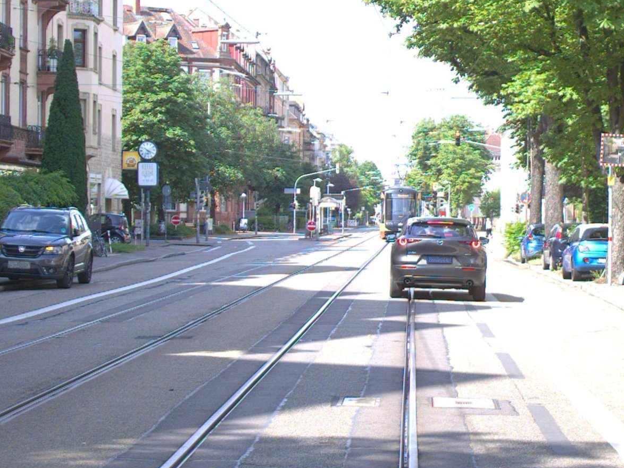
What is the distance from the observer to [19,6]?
75.9m

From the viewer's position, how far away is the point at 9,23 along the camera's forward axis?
2833 inches

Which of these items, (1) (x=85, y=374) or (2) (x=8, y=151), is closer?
(1) (x=85, y=374)

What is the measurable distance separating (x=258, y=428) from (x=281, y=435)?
0.43m

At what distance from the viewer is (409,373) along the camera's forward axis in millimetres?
17904

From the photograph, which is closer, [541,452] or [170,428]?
[541,452]

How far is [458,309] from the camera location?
96.7 ft

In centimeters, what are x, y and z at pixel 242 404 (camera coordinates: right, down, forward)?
(-56, 139, 1488)

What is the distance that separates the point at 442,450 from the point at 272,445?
1.15 metres

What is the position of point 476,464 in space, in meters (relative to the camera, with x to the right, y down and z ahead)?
(1.03, 1.45, 11.46)

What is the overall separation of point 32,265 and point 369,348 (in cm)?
1788

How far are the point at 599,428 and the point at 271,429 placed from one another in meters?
2.48

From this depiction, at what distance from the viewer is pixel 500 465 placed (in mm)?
11493

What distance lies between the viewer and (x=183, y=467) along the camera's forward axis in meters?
11.3

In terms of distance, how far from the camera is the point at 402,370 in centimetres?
1818

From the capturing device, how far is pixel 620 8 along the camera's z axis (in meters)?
41.3

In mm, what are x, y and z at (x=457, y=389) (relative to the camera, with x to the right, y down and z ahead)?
(1317, 1390, 16415)

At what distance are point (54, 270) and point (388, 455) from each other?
26745 millimetres

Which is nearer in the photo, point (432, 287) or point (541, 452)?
point (541, 452)

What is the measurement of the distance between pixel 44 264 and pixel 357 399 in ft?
75.9

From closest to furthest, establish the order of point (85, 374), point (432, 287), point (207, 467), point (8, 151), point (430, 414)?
1. point (207, 467)
2. point (430, 414)
3. point (85, 374)
4. point (432, 287)
5. point (8, 151)

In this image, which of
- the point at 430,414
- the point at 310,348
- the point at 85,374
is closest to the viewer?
the point at 430,414

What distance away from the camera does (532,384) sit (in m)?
17.2
